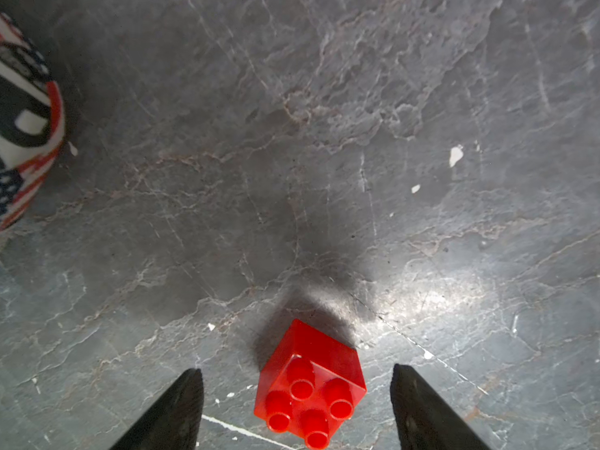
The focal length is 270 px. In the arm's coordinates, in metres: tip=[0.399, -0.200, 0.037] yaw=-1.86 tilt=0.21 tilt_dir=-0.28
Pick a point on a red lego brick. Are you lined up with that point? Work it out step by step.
Red lego brick: pixel (310, 385)
Going straight down, the gripper lands at: (298, 386)
Error right in the image ≈ 0.004 m
Error up in the image ≈ 0.001 m
Image right, in the arm's axes = (cos(yaw), sin(yaw)) = (cos(-1.86), sin(-1.86)) = (-0.285, -0.958)
Image up, in the arm's axes = (-sin(yaw), cos(yaw)) = (0.958, -0.285)
Move = error right × image right + error up × image up = 0.004 × (-0.285, -0.958) + 0.001 × (0.958, -0.285) = (0.000, -0.004) m
Target = tip + move = (0.399, -0.200) + (0.000, -0.004) = (0.399, -0.204) m
Length of the move = √(0.000² + (-0.004)²) = 0.004 m
Lined up (within 0.02 m)? 0.004 < 0.02, so yes
